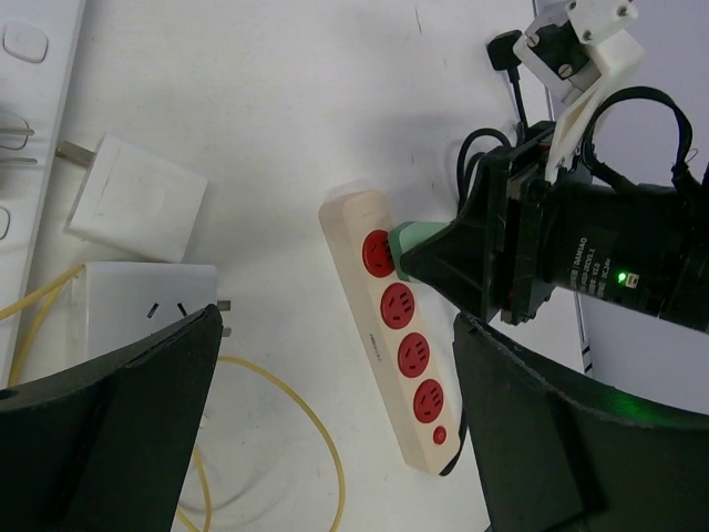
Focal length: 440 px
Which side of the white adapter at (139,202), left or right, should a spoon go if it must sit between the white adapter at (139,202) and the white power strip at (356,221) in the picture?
Right
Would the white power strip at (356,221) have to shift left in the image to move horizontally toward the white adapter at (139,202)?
Yes
